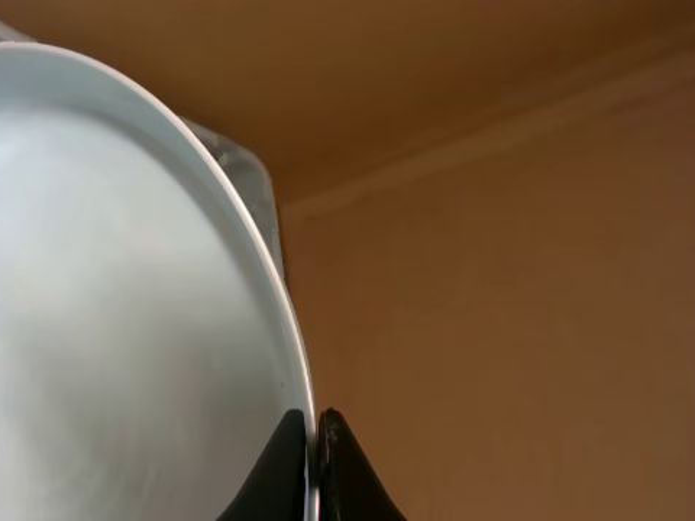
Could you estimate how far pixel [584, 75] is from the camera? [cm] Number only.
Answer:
44.3
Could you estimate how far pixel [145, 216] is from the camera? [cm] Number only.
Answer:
12.4
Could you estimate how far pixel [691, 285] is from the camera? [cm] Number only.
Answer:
41.3
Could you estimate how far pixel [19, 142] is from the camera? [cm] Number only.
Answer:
12.9
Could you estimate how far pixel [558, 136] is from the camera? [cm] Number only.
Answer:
46.4
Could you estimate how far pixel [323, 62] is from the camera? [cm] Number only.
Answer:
36.1
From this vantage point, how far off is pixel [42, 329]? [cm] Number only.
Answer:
13.3
